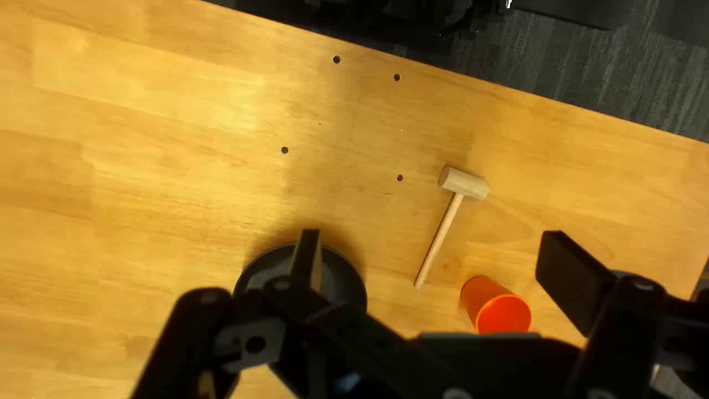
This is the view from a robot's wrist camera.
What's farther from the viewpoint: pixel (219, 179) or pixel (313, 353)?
pixel (219, 179)
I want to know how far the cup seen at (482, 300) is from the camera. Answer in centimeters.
roughly 55.1 cm
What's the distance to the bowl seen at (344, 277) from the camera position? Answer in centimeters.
roughly 56.8 cm
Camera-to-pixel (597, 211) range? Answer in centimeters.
roughly 59.4 cm
